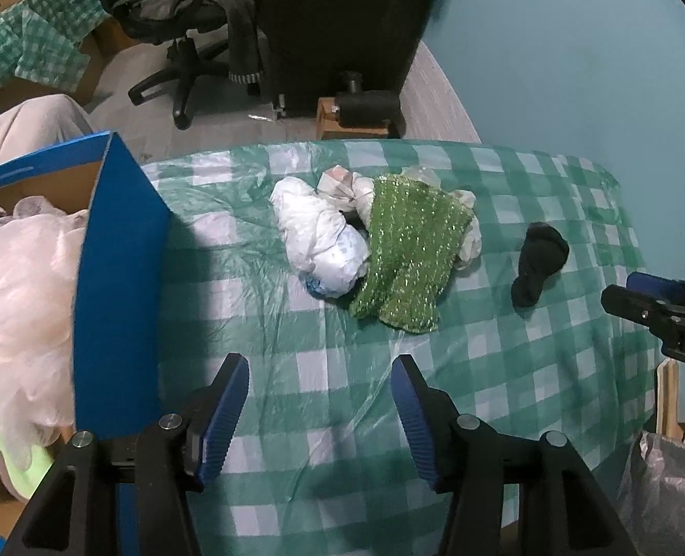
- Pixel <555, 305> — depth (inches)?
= 10.9
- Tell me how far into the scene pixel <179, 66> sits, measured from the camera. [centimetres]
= 98.7
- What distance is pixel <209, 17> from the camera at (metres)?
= 0.679
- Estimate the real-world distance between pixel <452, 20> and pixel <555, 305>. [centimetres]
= 82.0
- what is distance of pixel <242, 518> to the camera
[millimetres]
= 188
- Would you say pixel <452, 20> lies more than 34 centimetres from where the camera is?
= Yes
